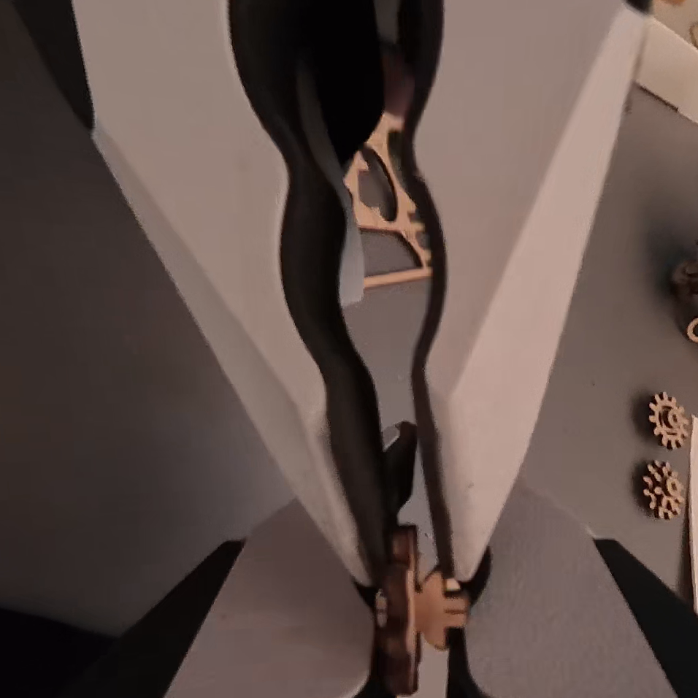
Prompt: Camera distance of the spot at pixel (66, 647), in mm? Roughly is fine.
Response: 149 mm

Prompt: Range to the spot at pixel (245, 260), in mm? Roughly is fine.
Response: 72 mm

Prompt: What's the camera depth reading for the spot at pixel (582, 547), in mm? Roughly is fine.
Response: 85 mm

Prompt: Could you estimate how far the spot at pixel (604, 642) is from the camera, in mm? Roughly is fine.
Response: 67 mm

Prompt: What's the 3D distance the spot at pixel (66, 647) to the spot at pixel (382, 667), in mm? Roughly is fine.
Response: 116 mm

